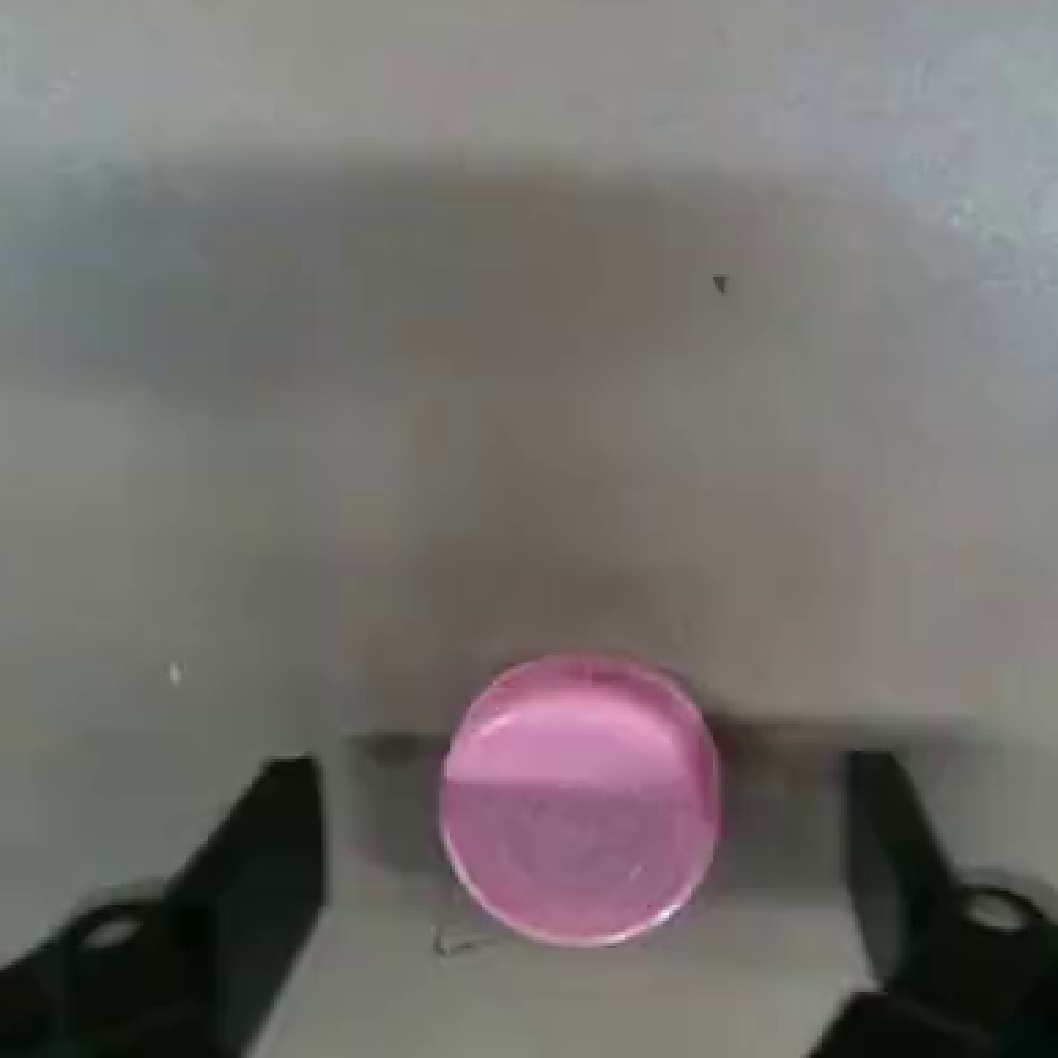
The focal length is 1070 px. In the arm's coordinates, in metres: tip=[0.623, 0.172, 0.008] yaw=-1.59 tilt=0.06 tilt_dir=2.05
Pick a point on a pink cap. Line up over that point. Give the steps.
Pink cap: at (585, 801)
Spot straight below the gripper: (592, 776)
Gap right in the image ≈ 0.001 m
Gap up in the image ≈ 0.003 m
Image right, in the arm's axes = (cos(yaw), sin(yaw)) = (cos(-1.59), sin(-1.59)) = (-0.019, -1.000)
Image up, in the arm's axes = (-sin(yaw), cos(yaw)) = (1.000, -0.019)
Move = gap right × image right + gap up × image up = 0.001 × (-0.019, -1.000) + 0.003 × (1.000, -0.019) = (0.003, -0.001) m
New position = tip + move = (0.623, 0.172) + (0.003, -0.001) = (0.626, 0.171) m
Length of the move = √(0.003² + (-0.001)²) = 0.003 m
Lined up before the move (within 0.02 m)? 0.003 < 0.02, so yes
